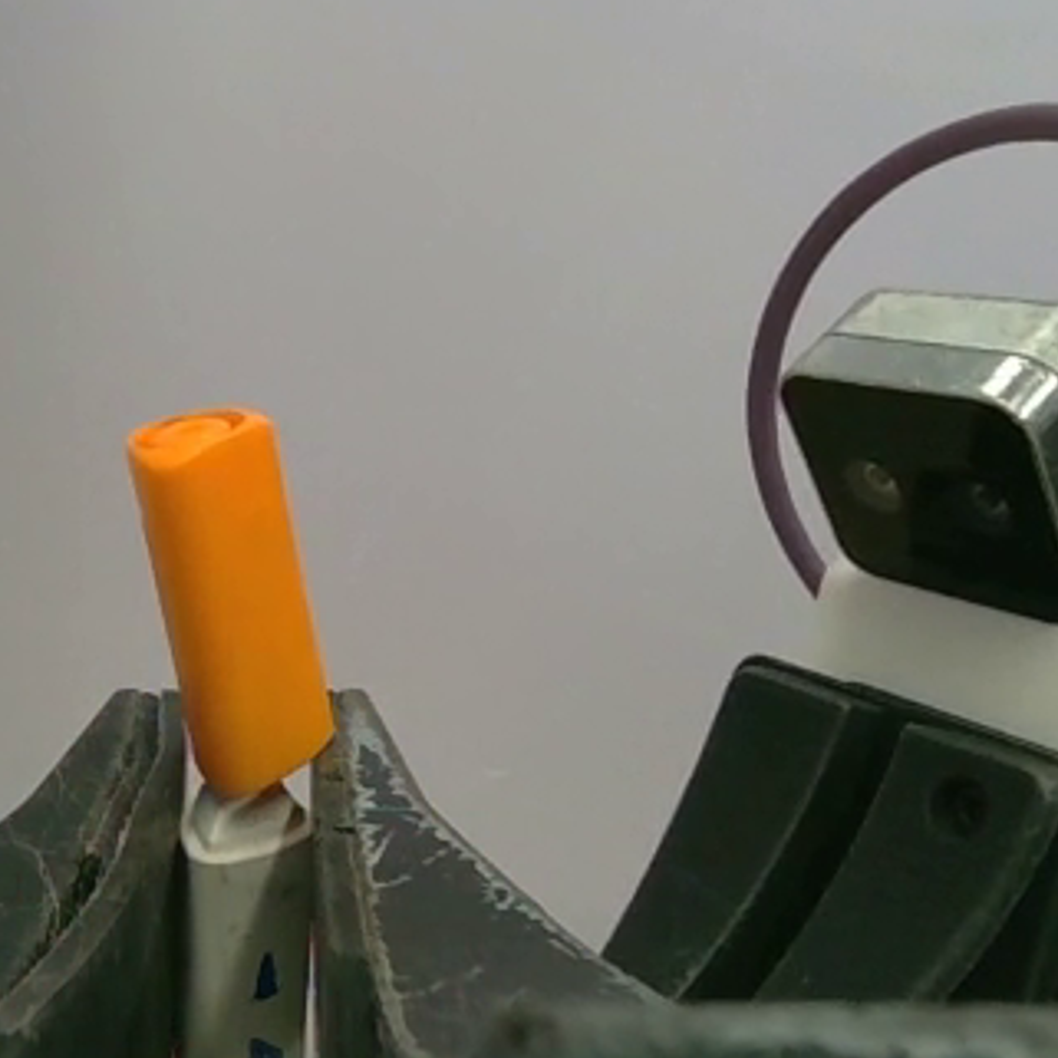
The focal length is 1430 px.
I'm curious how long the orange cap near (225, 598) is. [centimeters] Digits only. 3.2
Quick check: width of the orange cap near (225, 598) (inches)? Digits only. 0.5
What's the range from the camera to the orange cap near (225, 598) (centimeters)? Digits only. 11.5
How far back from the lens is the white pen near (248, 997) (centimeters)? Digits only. 12.0
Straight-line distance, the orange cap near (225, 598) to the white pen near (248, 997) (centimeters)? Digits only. 3.5
